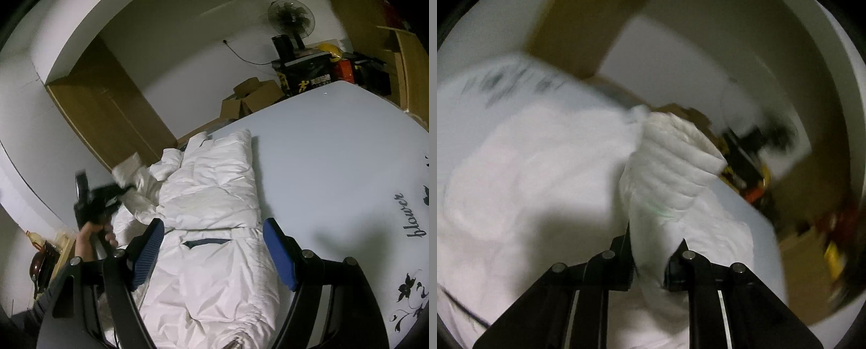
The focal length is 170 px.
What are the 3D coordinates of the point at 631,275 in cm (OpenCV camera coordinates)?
(-0.8, 4.5, 6.9)

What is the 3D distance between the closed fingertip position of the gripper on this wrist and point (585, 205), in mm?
76

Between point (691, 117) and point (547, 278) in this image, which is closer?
point (547, 278)

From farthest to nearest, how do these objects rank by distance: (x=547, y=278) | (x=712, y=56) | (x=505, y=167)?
1. (x=712, y=56)
2. (x=505, y=167)
3. (x=547, y=278)

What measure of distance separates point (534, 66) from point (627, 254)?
0.64 m

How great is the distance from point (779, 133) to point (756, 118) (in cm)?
35.1

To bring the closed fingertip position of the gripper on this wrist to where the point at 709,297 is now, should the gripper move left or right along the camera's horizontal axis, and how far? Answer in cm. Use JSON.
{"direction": "right", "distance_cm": 2.3}

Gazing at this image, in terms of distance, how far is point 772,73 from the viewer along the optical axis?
1.11 m

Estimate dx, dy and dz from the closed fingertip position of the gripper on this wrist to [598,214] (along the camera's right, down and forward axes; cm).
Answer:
(-5.4, 0.4, 3.9)

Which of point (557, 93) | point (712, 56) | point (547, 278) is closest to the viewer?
point (547, 278)

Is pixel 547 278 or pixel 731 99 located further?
pixel 731 99

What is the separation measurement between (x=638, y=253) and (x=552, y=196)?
0.11m

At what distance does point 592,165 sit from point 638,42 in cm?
166.0

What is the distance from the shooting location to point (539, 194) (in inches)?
5.34

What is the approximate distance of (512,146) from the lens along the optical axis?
0.14 meters

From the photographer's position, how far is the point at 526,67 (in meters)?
0.34

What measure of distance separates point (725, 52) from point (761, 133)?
0.86 meters

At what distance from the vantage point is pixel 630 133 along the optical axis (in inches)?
11.65

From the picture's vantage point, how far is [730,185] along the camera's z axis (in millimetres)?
1535

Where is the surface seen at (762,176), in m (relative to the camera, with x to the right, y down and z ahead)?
(1.173, -0.022, 1.433)

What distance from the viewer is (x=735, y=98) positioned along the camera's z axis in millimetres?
1414

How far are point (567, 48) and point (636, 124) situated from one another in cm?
87.2

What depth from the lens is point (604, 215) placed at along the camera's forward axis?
0.17m

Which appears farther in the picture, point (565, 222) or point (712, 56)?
point (712, 56)

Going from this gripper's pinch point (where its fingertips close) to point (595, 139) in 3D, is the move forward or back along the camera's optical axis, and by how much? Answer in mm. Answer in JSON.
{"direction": "forward", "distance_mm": 104}

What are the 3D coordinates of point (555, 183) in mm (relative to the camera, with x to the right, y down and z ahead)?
(-98, 5, 156)

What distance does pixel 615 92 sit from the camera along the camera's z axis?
54.08 inches
